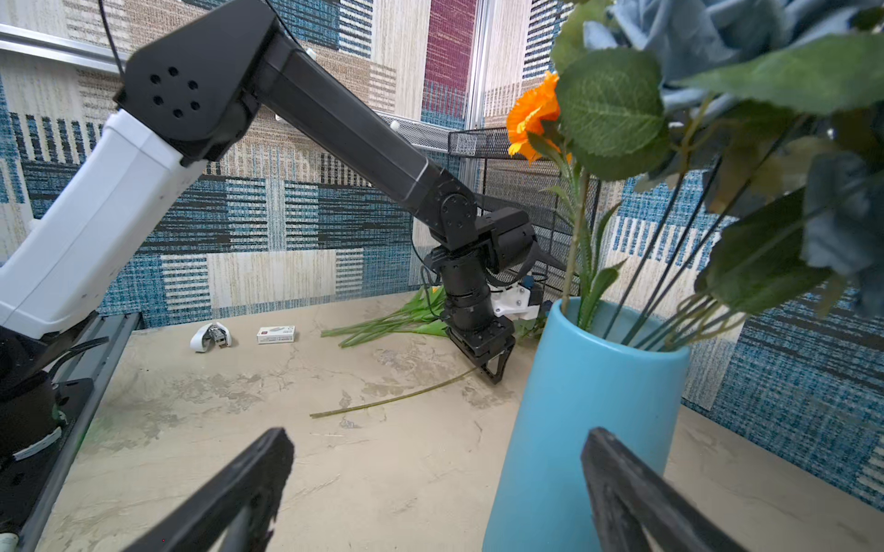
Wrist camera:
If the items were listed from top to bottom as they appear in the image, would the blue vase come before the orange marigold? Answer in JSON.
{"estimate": "no"}
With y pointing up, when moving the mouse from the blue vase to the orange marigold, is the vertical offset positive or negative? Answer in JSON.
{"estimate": "positive"}
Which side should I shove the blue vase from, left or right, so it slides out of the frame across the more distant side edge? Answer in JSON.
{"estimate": "right"}
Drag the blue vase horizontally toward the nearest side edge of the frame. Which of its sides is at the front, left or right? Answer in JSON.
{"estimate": "right"}
